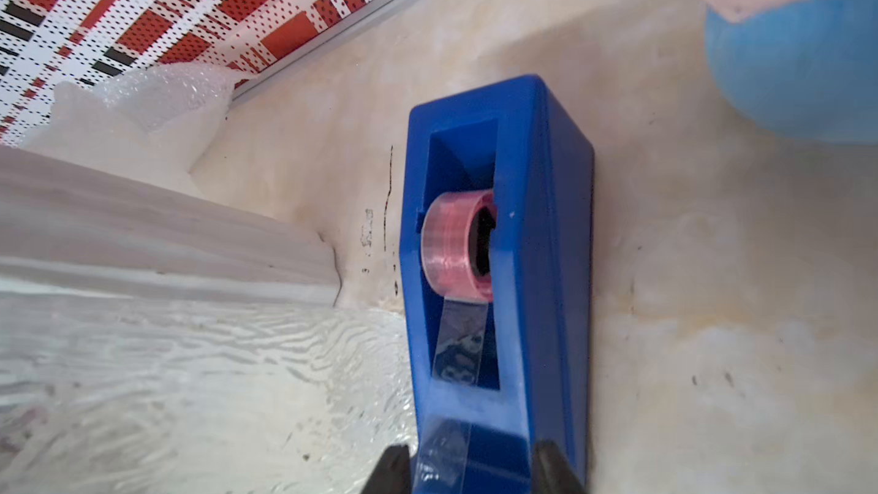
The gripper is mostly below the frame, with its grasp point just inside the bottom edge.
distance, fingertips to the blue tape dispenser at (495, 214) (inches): 2.9
